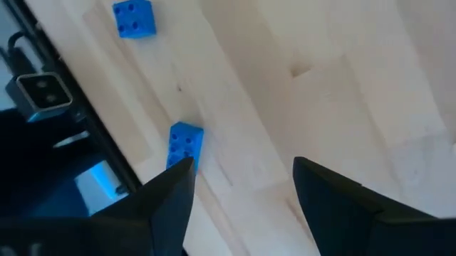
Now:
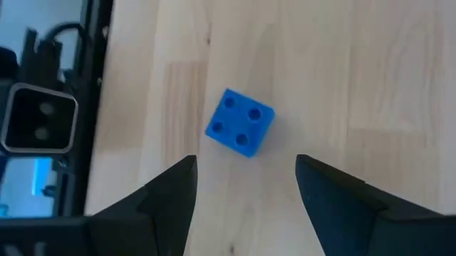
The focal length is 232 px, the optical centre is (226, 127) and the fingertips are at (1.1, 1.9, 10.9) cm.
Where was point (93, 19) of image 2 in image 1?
[25, 23]
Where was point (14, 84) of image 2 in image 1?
[17, 79]
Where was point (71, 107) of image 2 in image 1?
[54, 78]
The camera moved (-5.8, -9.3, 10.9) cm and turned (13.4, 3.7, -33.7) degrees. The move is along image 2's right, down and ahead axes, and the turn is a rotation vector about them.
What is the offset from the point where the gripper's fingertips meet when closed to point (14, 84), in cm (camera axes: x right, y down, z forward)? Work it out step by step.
Match in image 1: (17, 79)
Lens distortion: too large to triangulate
Depth ≈ 14.6 cm
Right of the camera ≈ -13.6 cm
Down from the camera ≈ -2.7 cm
Offset = (right, down, depth) - fingertips = (-13.6, -2.7, 14.6) - (1.1, 1.9, 10.9) = (-14.7, -4.6, 3.7) cm
Is that point where the fingertips would close? no
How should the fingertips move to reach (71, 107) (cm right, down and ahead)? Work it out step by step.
Match in image 1: (54, 78)
Lens distortion: small
With the camera's turn undone = (54, 78) rotated by (-13.4, -3.7, 33.7) degrees = (84, 40)
Parallax in y = 40 - 107 = -67 px
Pixels from centre = 40 - 127 = -87 px
Depth = (focal length * move down - pixels from centre * move ahead) / parallax = (232 * (-9.3) - (-87) * 10.9) / (-67) = (-2157.6 - (-948.3)) / (-67) = -1209.3 / (-67) = 18.0 cm
Right of the camera ≈ -12.2 cm
Down from the camera ≈ -1.6 cm
Offset = (right, down, depth) - fingertips = (-12.2, -1.6, 18.0) - (1.1, 1.9, 10.9) = (-13.3, -3.5, 7.1) cm
Is that point where the fingertips would close? no
